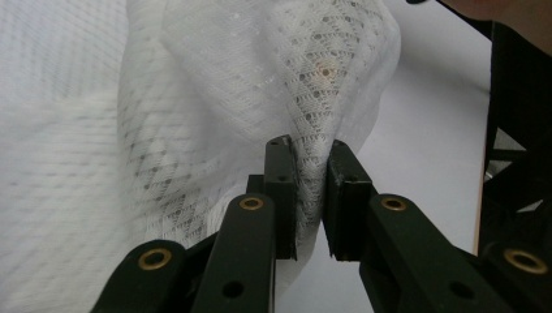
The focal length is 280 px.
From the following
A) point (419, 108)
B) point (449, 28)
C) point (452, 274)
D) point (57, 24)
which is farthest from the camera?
point (449, 28)

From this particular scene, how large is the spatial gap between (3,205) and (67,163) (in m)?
0.03

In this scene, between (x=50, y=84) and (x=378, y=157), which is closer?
(x=50, y=84)

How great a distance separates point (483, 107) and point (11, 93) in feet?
1.28

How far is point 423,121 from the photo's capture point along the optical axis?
9.94 inches

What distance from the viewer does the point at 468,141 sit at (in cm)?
26.3

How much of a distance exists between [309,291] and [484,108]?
0.920ft

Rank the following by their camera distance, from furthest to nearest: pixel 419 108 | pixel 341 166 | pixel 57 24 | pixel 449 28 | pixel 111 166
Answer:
pixel 449 28 > pixel 419 108 > pixel 57 24 > pixel 111 166 > pixel 341 166

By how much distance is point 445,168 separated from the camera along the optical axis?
0.765ft

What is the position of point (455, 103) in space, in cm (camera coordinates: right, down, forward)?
(18.0, -5.3, 28.2)

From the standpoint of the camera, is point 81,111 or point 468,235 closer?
point 81,111

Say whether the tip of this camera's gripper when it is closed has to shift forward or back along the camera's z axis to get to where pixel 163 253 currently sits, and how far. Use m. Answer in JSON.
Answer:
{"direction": "back", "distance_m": 0.051}

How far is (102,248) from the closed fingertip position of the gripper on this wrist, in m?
0.10

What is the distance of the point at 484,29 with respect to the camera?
390mm

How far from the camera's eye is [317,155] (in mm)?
94

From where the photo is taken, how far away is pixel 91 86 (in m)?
0.16

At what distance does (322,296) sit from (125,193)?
0.366ft

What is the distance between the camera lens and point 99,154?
146mm

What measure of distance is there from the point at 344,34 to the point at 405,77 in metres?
0.21

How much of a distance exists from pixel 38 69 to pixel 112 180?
8.4 cm

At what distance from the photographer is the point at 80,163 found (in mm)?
140

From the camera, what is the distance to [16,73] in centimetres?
15.3

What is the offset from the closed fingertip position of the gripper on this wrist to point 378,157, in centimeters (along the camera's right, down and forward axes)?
(6.7, -0.2, 10.1)

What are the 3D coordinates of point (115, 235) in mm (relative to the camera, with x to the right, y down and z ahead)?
(-71, 35, 124)

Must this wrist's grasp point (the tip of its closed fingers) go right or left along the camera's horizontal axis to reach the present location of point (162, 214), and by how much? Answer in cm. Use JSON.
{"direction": "left", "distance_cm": 5.9}

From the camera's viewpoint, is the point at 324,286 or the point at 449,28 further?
the point at 449,28

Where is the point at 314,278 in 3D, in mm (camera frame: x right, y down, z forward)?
(21, 66, 154)
